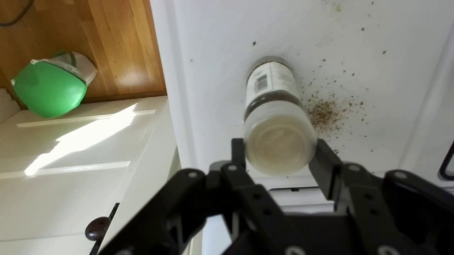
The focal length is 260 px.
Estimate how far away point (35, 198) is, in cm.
79.0
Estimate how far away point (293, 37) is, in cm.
23.6
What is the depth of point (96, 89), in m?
1.334
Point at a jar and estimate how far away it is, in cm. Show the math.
Pixel: (278, 119)
Edges: (243, 132), (302, 109)
Size in the image = sqrt((302 - 243)**2 + (132 - 109)**2) = 63 px
True size ~ 4.0 cm
Distance = focal length * true size / size in the image = 260 * 4.0 / 63 = 16.5 cm
